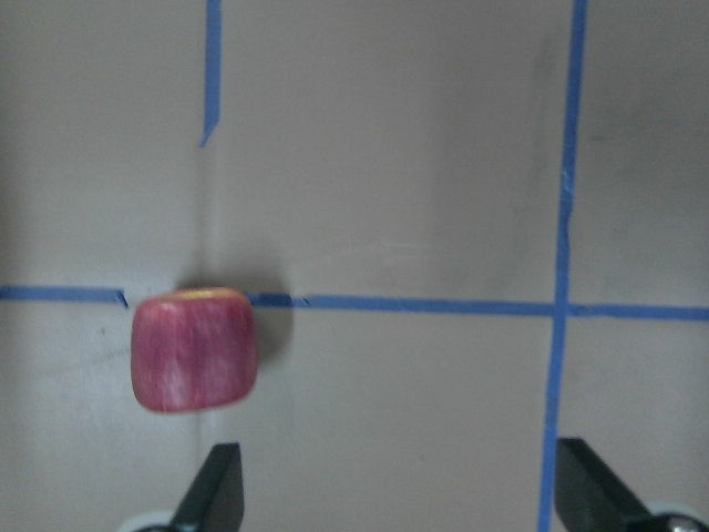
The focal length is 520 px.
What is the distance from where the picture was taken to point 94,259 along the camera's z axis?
341 millimetres

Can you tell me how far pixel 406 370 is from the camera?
1.186ft

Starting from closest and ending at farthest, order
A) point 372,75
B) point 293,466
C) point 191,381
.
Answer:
point 191,381
point 372,75
point 293,466

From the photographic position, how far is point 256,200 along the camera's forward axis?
34.4cm

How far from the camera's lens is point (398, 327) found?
1.175ft

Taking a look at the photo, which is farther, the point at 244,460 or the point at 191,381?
the point at 244,460

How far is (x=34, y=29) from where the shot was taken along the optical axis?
32.4 centimetres

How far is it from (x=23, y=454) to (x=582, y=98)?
1.485 ft

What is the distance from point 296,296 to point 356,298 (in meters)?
0.041

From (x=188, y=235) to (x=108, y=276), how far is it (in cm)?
6.0

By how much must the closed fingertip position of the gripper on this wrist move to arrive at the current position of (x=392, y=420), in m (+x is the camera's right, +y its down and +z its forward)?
(0.014, 0.052, 0.204)

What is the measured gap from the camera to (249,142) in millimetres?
339

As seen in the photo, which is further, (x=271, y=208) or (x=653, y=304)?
(x=653, y=304)

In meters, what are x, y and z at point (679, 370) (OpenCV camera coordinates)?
(0.236, 0.077, 0.375)

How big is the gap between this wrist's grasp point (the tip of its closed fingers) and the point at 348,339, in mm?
198

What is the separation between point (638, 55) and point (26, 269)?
1.430 feet

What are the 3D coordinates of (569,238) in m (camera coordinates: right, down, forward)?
(0.149, -0.019, 0.360)

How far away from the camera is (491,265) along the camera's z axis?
35.8 centimetres

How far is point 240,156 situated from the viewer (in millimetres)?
340

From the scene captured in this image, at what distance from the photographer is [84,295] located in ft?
1.124

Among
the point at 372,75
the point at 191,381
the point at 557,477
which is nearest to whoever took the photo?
the point at 557,477

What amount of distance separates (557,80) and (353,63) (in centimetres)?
13.8

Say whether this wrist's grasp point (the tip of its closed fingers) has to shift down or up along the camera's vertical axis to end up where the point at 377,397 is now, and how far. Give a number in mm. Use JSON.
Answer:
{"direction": "down", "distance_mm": 35}

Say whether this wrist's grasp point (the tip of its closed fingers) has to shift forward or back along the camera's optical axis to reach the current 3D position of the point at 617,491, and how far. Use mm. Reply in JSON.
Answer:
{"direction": "back", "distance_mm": 46}

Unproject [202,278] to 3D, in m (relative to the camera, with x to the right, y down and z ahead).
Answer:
(-0.104, 0.009, 0.347)

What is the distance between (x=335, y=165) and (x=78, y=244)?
17.7 centimetres
